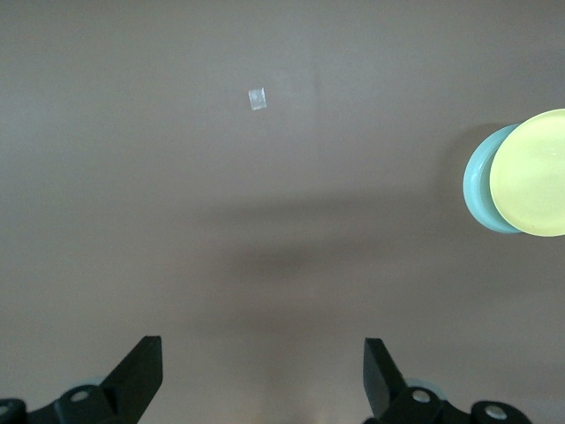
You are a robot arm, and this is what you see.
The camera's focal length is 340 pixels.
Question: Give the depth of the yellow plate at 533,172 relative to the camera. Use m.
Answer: 0.454

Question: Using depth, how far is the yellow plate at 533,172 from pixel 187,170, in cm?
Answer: 51.3

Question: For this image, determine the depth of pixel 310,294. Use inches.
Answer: 24.2

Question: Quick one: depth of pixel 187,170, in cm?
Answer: 57.8

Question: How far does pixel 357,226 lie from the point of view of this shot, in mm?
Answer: 583

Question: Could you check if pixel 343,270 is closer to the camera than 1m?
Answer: yes

